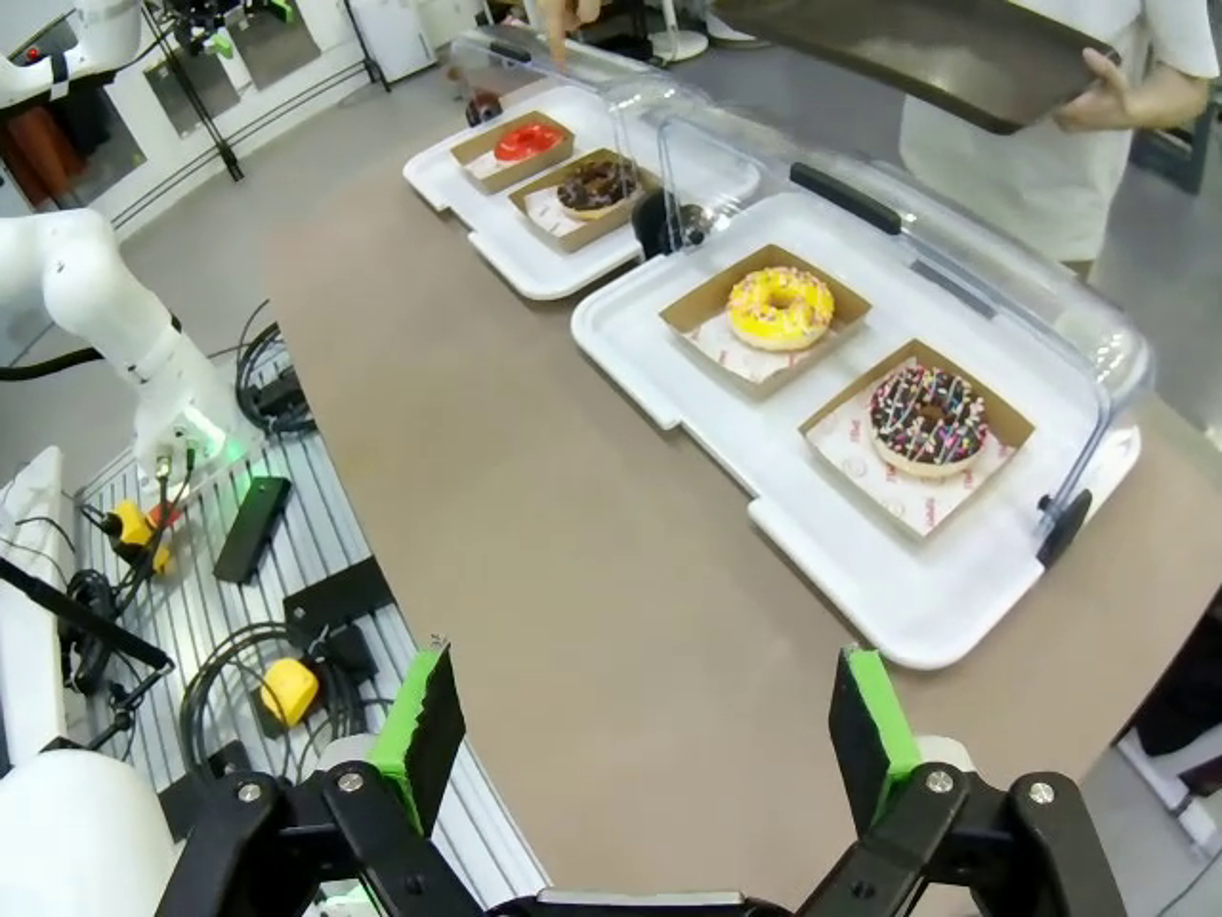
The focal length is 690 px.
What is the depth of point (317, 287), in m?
0.824
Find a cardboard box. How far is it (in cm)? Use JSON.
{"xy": [919, 505], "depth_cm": 47.7}
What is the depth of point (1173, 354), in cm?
147.8
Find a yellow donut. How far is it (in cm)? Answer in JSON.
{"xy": [783, 306], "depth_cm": 59.9}
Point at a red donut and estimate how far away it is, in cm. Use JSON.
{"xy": [527, 142], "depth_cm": 85.3}
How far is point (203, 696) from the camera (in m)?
0.655
